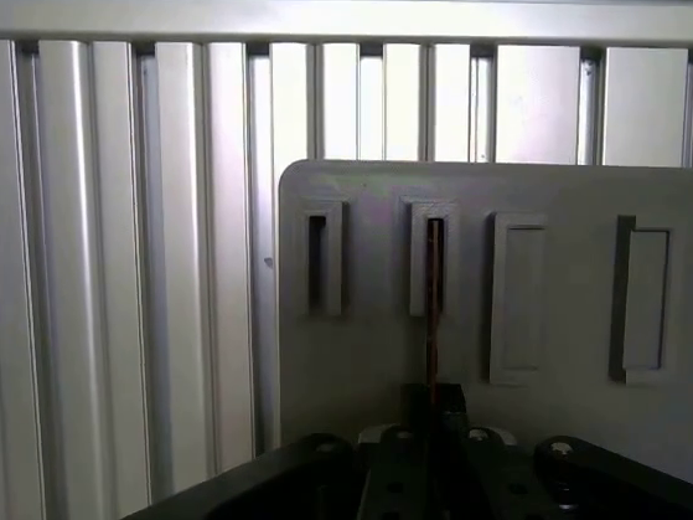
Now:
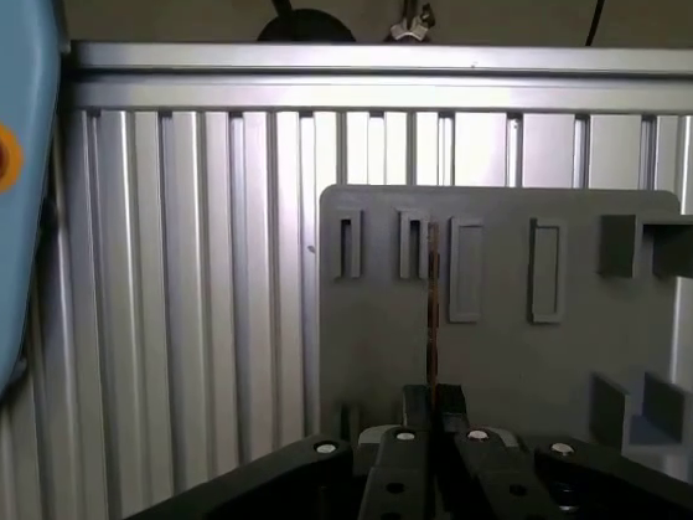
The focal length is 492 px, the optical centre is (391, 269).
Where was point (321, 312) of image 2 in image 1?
[282, 363]
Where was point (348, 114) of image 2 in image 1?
[327, 48]
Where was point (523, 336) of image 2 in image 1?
[604, 402]
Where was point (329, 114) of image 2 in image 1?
[295, 47]
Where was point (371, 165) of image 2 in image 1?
[363, 128]
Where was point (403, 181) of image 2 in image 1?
[413, 155]
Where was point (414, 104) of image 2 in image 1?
[432, 33]
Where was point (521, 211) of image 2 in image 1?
[606, 204]
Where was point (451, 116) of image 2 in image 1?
[492, 50]
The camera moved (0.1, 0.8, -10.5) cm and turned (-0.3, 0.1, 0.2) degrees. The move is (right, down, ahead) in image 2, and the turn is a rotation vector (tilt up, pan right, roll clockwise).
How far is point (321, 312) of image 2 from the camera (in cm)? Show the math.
Same point in image 1: (282, 363)
Lens distortion: small
With the camera's turn undone = (282, 363) rotated by (0.3, -0.1, -0.2) degrees = (282, 361)
Parallax in y = 361 - 312 = 49 px
Pixels from centre = 361 - 269 = 92 px
Depth = (focal length * move down - pixels from centre * move ahead) / parallax = (492 * 0.8 - 92 * (-10.5)) / 49 = (393.6 - (-966)) / 49 = 1359.6 / 49 = 27.7 cm
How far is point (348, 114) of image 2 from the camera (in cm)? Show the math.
Same point in image 1: (327, 48)
Lens distortion: small
With the camera's turn undone = (327, 48) rotated by (0.3, -0.1, -0.2) degrees = (325, 45)
Parallax in y = 45 - 114 = -69 px
Pixels from centre = 45 - 269 = -224 px
Depth = (focal length * move down - pixels from centre * move ahead) / parallax = (492 * 0.8 - (-224) * (-10.5)) / (-69) = (393.6 - 2352) / (-69) = -1958.4 / (-69) = 28.4 cm
